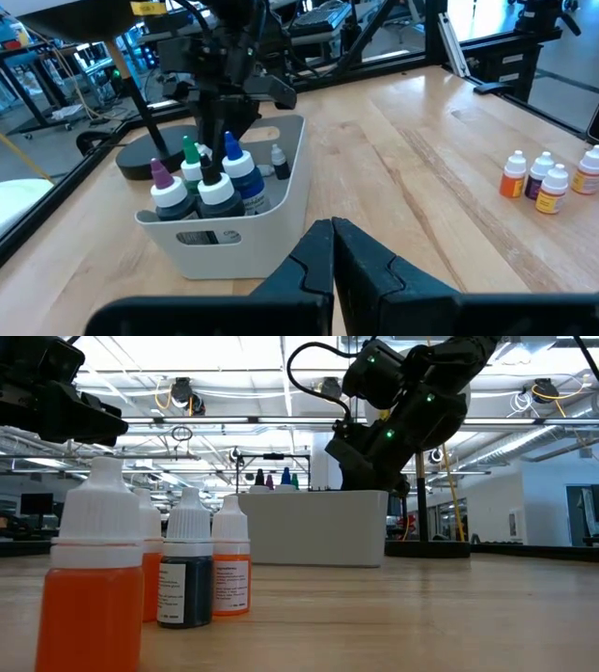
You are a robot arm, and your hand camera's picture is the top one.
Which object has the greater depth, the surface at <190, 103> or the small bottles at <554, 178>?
The surface at <190, 103>
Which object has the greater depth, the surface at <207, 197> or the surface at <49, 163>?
The surface at <49, 163>
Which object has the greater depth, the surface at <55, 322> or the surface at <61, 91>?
The surface at <61, 91>
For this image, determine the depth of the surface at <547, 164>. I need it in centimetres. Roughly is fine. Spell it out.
Twenty-eight centimetres
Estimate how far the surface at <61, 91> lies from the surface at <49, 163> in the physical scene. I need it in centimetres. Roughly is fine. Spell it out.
One hundred forty-two centimetres
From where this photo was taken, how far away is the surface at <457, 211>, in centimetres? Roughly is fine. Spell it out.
Thirty-one centimetres
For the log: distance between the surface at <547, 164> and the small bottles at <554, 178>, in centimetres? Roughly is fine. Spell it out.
Two centimetres
